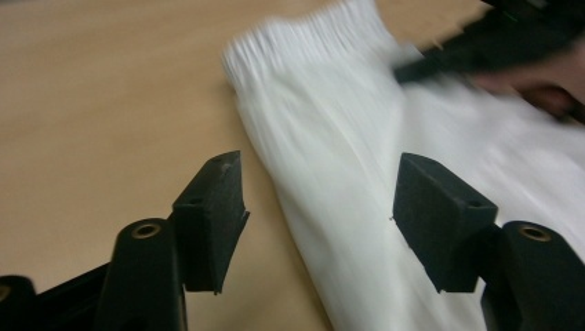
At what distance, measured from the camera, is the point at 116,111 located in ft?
0.78

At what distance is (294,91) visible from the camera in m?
0.27

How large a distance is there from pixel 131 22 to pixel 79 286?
0.32 m

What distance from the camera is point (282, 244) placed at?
201 millimetres

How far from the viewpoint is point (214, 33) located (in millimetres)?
312

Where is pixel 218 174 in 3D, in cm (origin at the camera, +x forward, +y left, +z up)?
(8.7, 2.1, -0.2)

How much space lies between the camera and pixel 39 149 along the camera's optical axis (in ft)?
0.69

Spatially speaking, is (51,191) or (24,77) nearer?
(51,191)

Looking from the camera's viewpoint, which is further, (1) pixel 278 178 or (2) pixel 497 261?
(1) pixel 278 178

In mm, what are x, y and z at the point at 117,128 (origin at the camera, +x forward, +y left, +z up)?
(226, 133, 28)

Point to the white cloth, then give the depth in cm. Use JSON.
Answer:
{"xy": [331, 171], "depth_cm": 22.7}

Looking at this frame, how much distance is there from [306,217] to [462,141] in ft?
0.54

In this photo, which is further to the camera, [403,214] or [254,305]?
[254,305]

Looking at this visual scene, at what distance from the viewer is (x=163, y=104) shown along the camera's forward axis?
245 millimetres

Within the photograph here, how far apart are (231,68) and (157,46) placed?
0.08 meters

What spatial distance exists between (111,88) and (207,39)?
4.22 inches

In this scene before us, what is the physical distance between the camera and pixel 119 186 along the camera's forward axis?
7.70 inches

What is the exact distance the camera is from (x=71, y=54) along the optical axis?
0.894ft
